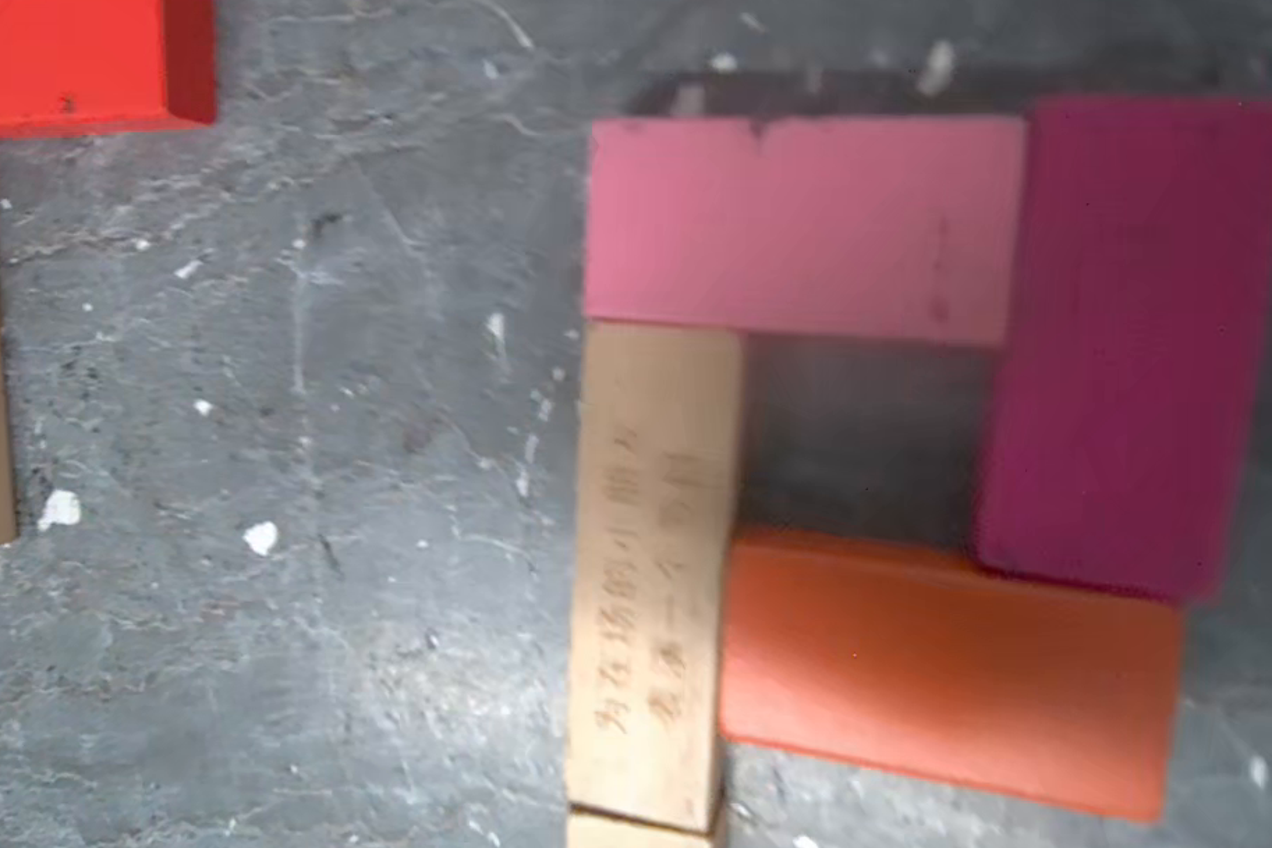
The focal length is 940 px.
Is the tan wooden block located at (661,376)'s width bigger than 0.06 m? nope
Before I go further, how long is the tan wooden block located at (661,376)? 0.076 m
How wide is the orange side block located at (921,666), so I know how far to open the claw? 0.030 m
